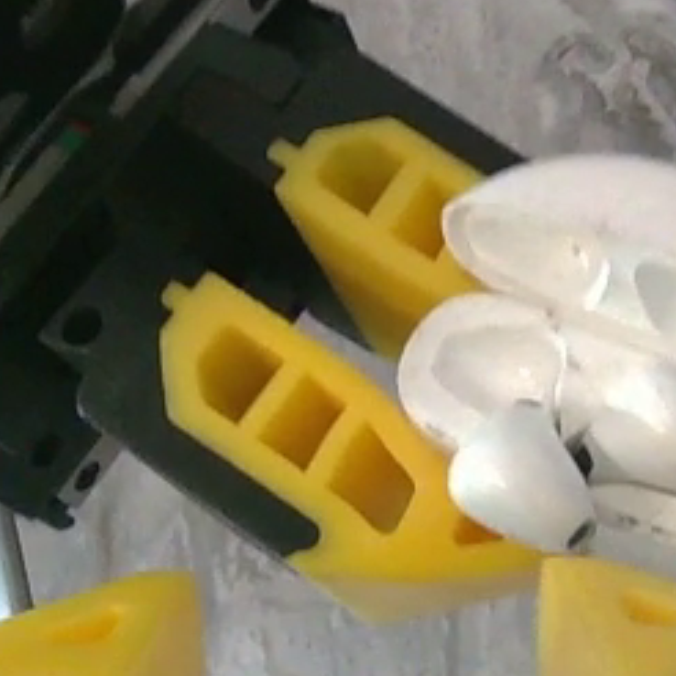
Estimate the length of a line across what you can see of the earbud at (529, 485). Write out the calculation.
Actual size: about 1.2 cm
Edges: (469, 515), (573, 465)
Apparent size = sqrt((573 - 469)^2 + (515 - 465)^2) = 115 px
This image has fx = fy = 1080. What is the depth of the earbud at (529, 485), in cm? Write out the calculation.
Distance = focal length * actual size / apparent size = 1080 * 1.2 / 115 = 11.3 cm
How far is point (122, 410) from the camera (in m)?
0.140
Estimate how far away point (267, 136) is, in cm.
15.1
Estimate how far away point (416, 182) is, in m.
0.145
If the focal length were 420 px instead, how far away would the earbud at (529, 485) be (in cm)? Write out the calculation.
Distance = focal length * actual size / apparent size = 420 * 1.2 / 115 = 4.4 cm
